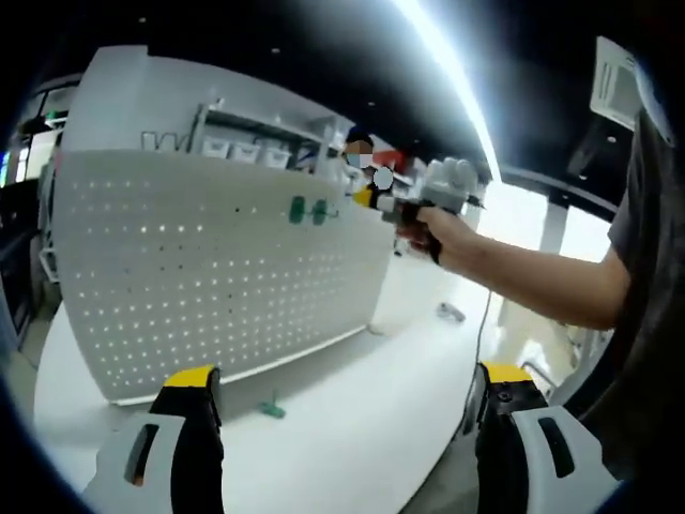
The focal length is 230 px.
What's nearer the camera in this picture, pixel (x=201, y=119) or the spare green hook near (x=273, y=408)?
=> Going with the spare green hook near (x=273, y=408).
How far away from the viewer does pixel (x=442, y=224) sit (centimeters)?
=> About 26.6 cm.
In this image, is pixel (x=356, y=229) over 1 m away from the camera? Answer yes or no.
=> no
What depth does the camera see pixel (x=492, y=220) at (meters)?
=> Depth: 4.415 m.
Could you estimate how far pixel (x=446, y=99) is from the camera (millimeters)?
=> 2315 mm.
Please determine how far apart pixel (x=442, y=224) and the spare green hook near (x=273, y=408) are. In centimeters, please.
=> They're about 38.5 cm apart.
